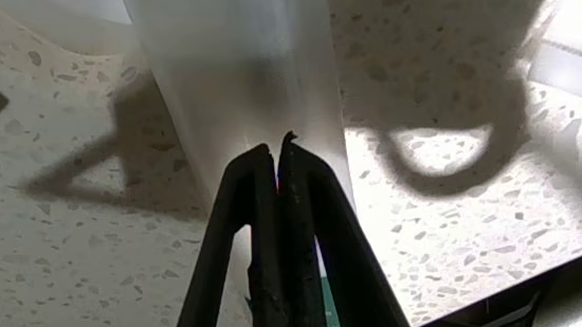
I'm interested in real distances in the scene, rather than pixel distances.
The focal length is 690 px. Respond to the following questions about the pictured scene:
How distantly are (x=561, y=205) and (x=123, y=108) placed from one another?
11.3 cm

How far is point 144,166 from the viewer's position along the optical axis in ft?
0.533

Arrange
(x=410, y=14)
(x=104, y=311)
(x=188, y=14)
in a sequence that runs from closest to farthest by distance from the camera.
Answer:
(x=188, y=14) < (x=410, y=14) < (x=104, y=311)

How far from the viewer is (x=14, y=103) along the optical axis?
14.6 centimetres

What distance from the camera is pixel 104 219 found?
176mm

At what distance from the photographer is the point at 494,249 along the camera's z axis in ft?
0.638

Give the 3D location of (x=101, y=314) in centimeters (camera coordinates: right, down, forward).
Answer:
(-5.9, 4.7, 20.9)

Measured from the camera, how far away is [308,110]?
0.444 ft

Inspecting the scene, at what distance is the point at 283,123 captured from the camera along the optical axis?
0.443 ft

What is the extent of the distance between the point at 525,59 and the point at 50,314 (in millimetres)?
153

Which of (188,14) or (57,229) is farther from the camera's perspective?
(57,229)

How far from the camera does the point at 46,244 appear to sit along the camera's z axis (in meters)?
0.181

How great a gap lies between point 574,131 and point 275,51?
0.079m

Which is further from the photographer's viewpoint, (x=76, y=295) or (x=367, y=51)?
(x=76, y=295)

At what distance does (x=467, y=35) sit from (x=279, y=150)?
1.70 inches

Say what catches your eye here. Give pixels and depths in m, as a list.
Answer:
- long slim translucent sleeve (220,16): 0.114 m
- speckled tabletop (50,322): 0.210 m

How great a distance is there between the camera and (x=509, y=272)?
203 mm

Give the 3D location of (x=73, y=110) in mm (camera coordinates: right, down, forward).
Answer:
(-48, -12, 148)
